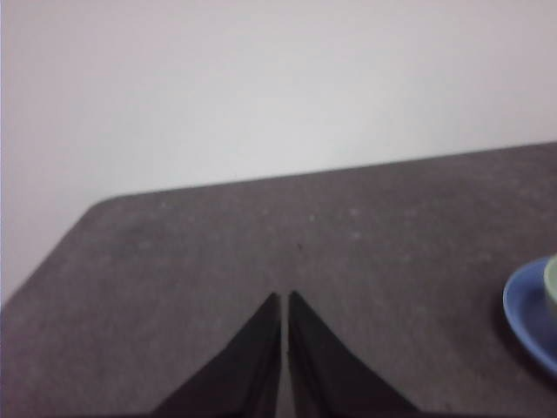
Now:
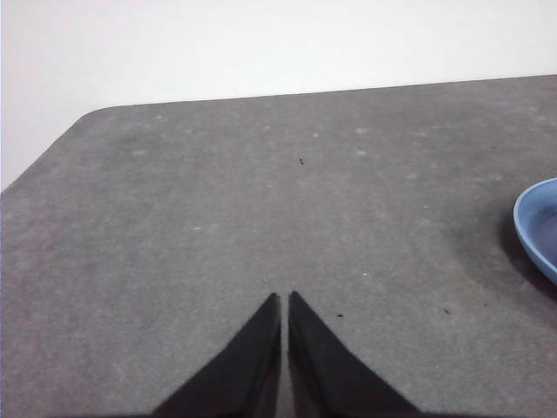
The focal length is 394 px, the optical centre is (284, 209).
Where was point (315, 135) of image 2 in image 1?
[312, 218]
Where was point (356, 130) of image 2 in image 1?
[350, 211]
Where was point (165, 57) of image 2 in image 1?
[169, 149]
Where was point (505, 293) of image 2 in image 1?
[502, 385]
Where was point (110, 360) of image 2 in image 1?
out of view
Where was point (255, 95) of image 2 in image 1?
[253, 178]
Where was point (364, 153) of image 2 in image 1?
[358, 236]
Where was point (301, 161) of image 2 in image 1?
[300, 247]
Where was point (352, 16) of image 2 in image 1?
[339, 106]
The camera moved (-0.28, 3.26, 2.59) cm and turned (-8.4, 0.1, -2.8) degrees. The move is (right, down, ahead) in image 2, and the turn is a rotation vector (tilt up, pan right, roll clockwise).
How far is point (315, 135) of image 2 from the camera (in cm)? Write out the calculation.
Match in image 1: (312, 218)
Lens distortion: small
Corrected for the turn = (312, 218) rotated by (8.4, -0.1, 2.8) degrees = (312, 161)
Shift in y = 161 - 135 = 26 px
Pixels from centre = 161 - 209 = -48 px
Depth = (focal length * move down - pixels from centre * move ahead) / shift = (394 * 3.26 - (-48) * 2.59) / 26 = (1284.44 - (-124.32)) / 26 = 1408.76 / 26 = 54.2 cm
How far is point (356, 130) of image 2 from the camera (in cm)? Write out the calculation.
Match in image 1: (350, 211)
Lens distortion: small
Corrected for the turn = (350, 211) rotated by (8.4, -0.1, 2.8) degrees = (351, 156)
Shift in y = 156 - 130 = 26 px
Pixels from centre = 156 - 209 = -53 px
Depth = (focal length * move down - pixels from centre * move ahead) / shift = (394 * 3.26 - (-53) * 2.59) / 26 = (1284.44 - (-137.27)) / 26 = 1421.71 / 26 = 54.7 cm
